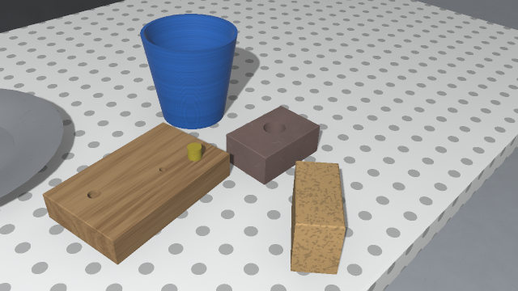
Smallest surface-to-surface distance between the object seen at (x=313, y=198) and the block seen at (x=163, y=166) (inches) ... 2 in
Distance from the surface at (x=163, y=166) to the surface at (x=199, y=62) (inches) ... 4 in
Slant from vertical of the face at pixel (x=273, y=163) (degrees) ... 0 deg
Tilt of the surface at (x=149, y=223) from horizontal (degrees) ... 90 deg
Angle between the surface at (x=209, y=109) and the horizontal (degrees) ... 81 deg
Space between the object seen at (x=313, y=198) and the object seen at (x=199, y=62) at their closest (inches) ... 5 in
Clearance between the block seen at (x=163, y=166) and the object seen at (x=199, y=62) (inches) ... 1 in
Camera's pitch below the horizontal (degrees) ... 36 deg
